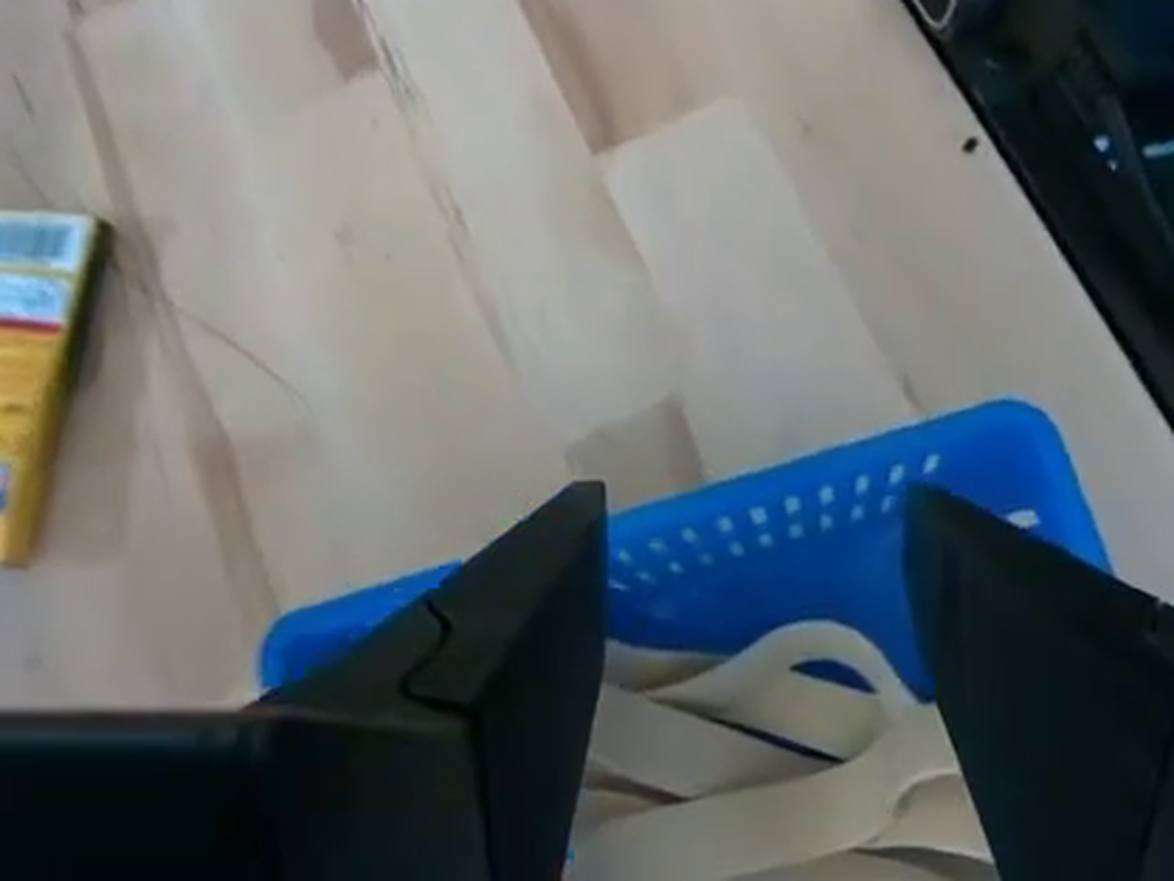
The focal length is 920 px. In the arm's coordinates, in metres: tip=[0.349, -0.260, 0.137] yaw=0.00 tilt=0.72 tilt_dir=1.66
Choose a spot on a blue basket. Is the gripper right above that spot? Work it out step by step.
Blue basket: pixel (761, 553)
Spot straight below the gripper: (756, 630)
Error right in the picture ≈ 0.001 m
Error up in the picture ≈ 0.016 m
Picture right, in the arm's axes = (cos(yaw), sin(yaw)) = (cos(0.00), sin(0.00)) = (1.000, 0.000)
Picture up, in the arm's axes = (-sin(yaw), cos(yaw)) = (0.000, 1.000)
Move = error right × picture right + error up × picture up = 0.001 × (1.000, 0.000) + 0.016 × (0.000, 1.000) = (0.001, 0.016) m
Goal = tip + move = (0.349, -0.260) + (0.001, 0.016) = (0.350, -0.244) m
Distance to move = √(0.001² + 0.016²) = 0.016 m
Lined up (within 0.02 m)? 0.016 < 0.02, so yes
